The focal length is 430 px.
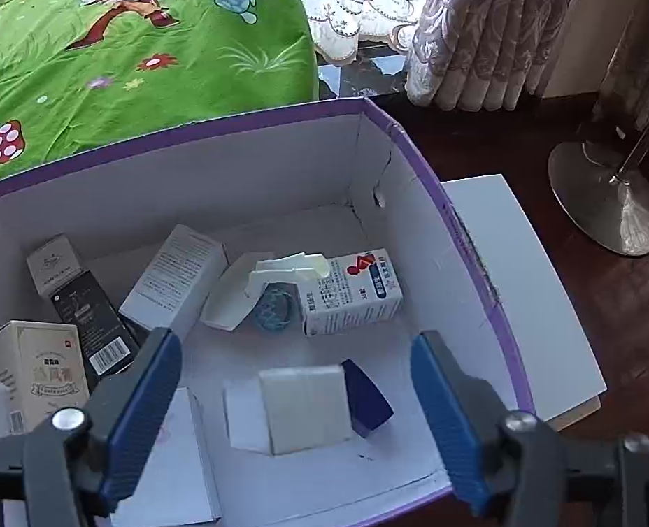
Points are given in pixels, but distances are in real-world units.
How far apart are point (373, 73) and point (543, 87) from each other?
53.4 centimetres

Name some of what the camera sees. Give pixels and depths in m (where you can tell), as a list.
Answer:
- purple box (471, 276): 0.221 m
- metal stand (604, 200): 1.030 m
- white carton (305, 408)

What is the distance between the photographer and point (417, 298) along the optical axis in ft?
0.948

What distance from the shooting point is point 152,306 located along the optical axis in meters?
0.278

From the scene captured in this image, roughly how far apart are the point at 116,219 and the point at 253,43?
18.1 centimetres

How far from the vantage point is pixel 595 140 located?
121.1 cm

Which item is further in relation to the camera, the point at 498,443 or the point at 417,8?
the point at 417,8

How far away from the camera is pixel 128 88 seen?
0.294 meters

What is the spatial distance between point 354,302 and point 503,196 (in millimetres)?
208

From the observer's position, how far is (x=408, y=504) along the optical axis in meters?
0.161

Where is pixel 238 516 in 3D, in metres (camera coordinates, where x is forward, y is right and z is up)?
(0.240, -0.052, -0.165)

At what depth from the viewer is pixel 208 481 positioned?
228 millimetres

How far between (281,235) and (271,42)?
0.162 meters

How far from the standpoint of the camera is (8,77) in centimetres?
30.9

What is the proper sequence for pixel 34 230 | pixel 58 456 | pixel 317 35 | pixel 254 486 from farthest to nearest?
1. pixel 317 35
2. pixel 34 230
3. pixel 254 486
4. pixel 58 456

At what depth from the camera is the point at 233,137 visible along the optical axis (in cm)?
27.4

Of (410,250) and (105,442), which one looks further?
(410,250)

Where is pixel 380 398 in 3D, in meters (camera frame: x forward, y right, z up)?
(0.264, 0.036, -0.087)
